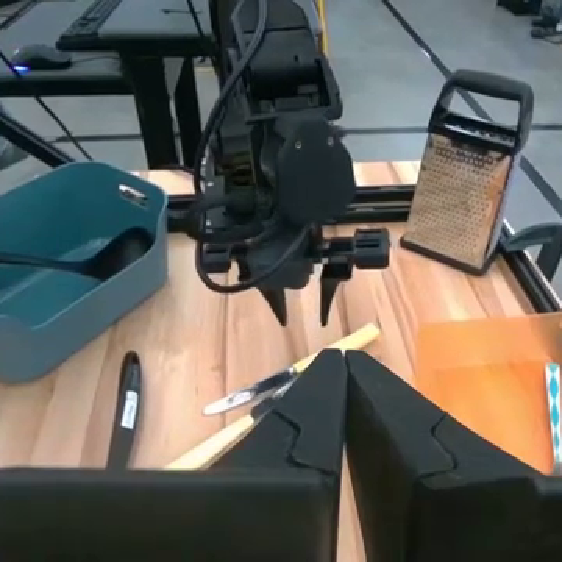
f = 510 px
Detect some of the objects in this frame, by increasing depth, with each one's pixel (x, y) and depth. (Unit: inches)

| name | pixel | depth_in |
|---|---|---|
| knife with yellow handle | [364, 336] | 23.2 |
| metal box grater | [455, 219] | 26.5 |
| black computer mouse | [36, 56] | 42.1 |
| black keyboard | [83, 33] | 44.5 |

